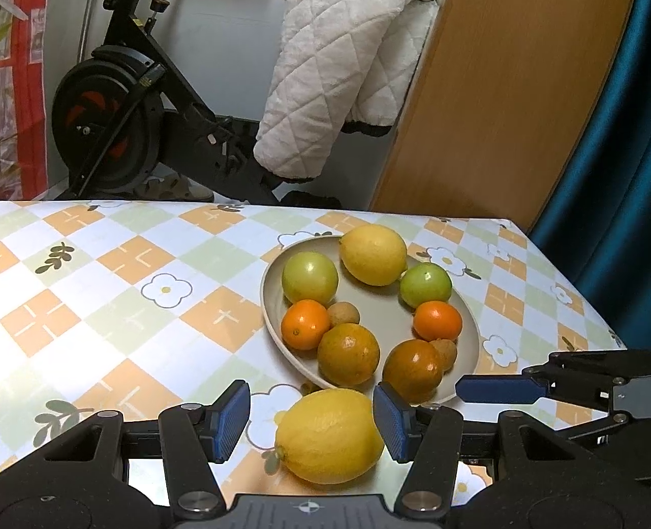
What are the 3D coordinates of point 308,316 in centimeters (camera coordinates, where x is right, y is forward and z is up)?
(-1.2, 26.9, -3.7)

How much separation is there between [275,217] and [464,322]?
0.239m

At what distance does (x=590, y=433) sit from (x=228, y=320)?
0.261 metres

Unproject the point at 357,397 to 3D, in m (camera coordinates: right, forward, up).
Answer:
(0.019, 0.210, -0.076)

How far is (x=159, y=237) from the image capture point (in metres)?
0.355

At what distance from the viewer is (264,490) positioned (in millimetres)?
195

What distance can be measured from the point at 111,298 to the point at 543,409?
15.84 inches

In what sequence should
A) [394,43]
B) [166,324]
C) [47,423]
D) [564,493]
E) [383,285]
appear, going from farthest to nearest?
1. [394,43]
2. [383,285]
3. [166,324]
4. [47,423]
5. [564,493]

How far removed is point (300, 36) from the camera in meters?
0.691

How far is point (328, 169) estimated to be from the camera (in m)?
1.329

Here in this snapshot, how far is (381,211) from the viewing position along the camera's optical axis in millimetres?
722

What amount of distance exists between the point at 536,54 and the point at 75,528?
720 millimetres

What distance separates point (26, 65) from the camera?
1.961 ft

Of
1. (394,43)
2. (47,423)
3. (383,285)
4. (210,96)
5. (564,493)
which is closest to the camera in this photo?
(564,493)

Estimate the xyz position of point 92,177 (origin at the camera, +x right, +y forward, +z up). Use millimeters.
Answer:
(-790, 1105, 317)

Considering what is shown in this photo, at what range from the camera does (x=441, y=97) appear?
1.891ft

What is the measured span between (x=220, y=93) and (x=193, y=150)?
0.302 metres

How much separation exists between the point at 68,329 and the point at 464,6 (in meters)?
0.672

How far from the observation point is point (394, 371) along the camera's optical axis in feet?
0.847

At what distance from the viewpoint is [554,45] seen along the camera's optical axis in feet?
1.551

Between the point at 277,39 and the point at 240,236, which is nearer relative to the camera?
the point at 240,236

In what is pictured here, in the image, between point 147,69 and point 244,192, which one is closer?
point 147,69

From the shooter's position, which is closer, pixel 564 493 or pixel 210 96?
pixel 564 493
